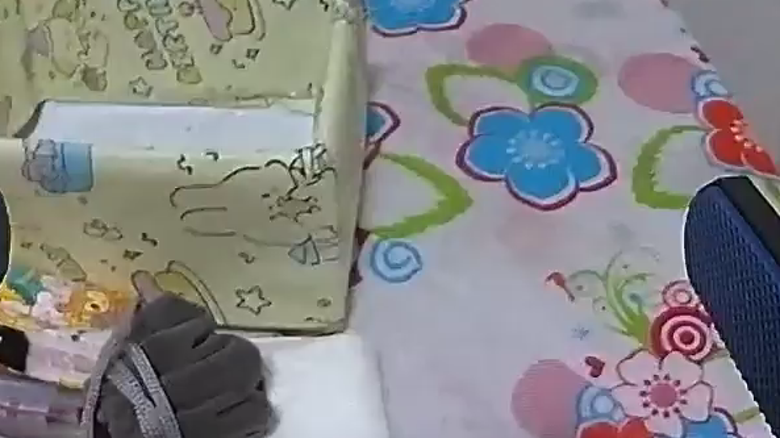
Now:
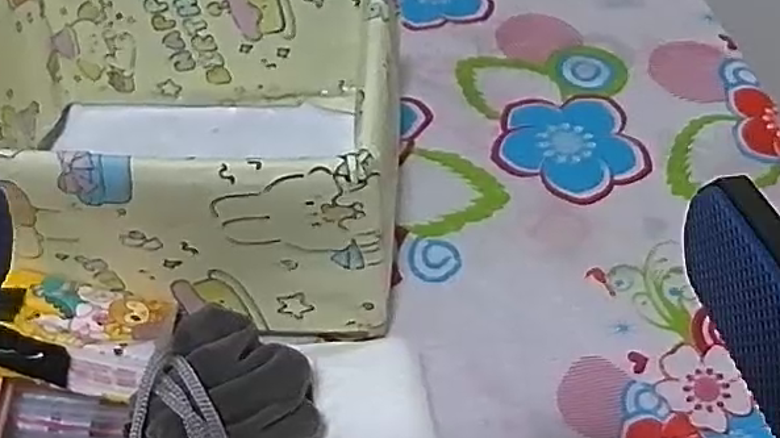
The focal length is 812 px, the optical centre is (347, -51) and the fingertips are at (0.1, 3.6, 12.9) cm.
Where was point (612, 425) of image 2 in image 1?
[566, 428]
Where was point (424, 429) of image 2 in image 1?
[377, 425]
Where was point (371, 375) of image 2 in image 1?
[326, 370]
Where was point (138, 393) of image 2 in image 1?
[91, 378]
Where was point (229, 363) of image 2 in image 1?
[182, 351]
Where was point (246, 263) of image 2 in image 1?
[205, 255]
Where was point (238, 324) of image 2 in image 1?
[194, 314]
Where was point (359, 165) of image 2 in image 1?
[315, 158]
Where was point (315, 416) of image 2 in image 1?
[266, 407]
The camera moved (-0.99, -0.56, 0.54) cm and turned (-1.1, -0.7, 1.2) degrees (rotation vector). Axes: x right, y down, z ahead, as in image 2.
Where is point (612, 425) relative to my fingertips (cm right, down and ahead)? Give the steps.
Same point in image 1: (566, 428)
Lens distortion: too large to triangulate
Estimated depth ≈ 24.7 cm
Right of the camera ≈ 9.6 cm
Down from the camera ≈ 17.3 cm
Offset = (right, down, depth) - fingertips = (9.6, 17.3, 24.7) - (0.1, 3.6, 12.9) = (9.5, 13.7, 11.8) cm
Between the fingers? no
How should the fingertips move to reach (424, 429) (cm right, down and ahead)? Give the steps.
Same point in image 1: (377, 425)
Lens distortion: too large to triangulate
Estimated depth ≈ 23.9 cm
Right of the camera ≈ 2.6 cm
Down from the camera ≈ 16.2 cm
Offset = (right, down, depth) - fingertips = (2.6, 16.2, 23.9) - (0.1, 3.6, 12.9) = (2.5, 12.6, 11.0) cm
Between the fingers? no
